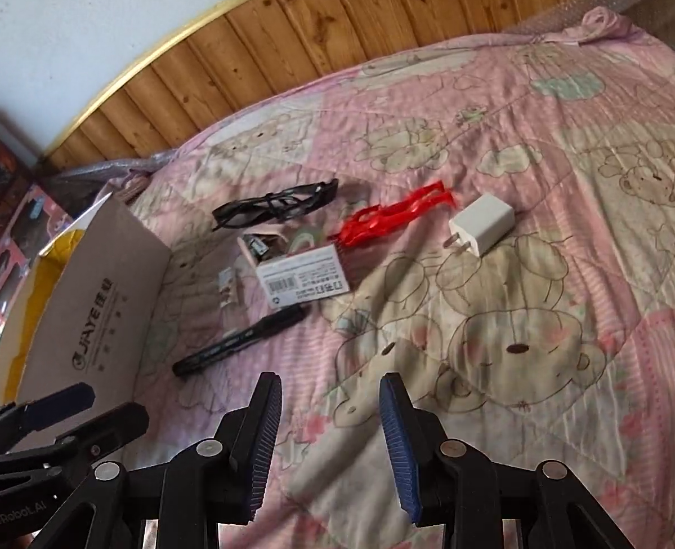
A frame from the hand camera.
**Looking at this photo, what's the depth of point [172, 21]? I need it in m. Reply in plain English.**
The estimated depth of point [172, 21] from the camera is 0.450 meters.

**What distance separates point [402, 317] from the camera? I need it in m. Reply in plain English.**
The photo places point [402, 317] at a depth of 0.235 meters.

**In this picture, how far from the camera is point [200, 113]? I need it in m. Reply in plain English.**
The range from the camera to point [200, 113] is 0.611 meters.

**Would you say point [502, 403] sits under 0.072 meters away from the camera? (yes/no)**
No.

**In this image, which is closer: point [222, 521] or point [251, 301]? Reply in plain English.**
Of point [222, 521] and point [251, 301], the one in front from the camera's view is point [222, 521].

